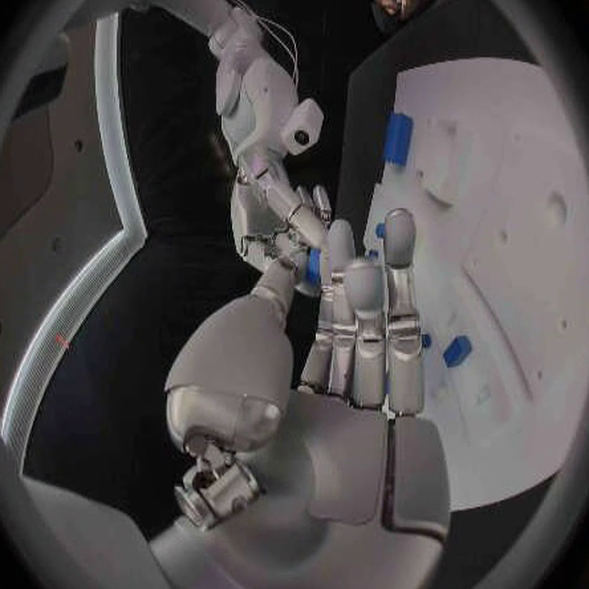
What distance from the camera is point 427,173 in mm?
147

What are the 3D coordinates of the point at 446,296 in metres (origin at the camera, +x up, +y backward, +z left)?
(-0.003, -0.150, -0.157)

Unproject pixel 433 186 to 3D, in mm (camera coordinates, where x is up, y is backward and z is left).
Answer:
(86, -140, -141)

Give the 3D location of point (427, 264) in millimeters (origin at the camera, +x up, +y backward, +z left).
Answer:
(27, -182, -159)

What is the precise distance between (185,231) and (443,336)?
1.44 meters

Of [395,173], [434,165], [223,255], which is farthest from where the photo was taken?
[223,255]

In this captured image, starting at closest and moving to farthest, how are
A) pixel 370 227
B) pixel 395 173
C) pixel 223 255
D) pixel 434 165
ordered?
pixel 434 165, pixel 395 173, pixel 370 227, pixel 223 255

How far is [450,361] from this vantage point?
0.12m

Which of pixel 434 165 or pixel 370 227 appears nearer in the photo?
pixel 434 165

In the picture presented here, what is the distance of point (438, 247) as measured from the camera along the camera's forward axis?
0.16 metres

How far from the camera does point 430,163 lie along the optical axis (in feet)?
0.47

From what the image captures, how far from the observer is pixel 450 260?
5.67 inches

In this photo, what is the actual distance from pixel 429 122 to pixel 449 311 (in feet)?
0.59

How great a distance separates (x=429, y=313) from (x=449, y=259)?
5.9cm

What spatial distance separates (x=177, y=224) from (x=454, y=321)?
4.777ft

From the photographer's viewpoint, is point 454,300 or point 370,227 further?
point 370,227

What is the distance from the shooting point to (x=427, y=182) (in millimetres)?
148

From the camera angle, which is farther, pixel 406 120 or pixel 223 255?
pixel 223 255

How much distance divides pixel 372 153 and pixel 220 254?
3.371 ft

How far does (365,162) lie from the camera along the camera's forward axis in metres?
0.39

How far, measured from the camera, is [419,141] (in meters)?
0.17

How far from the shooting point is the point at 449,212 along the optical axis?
14.1 cm

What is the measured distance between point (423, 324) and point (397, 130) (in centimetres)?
20.7
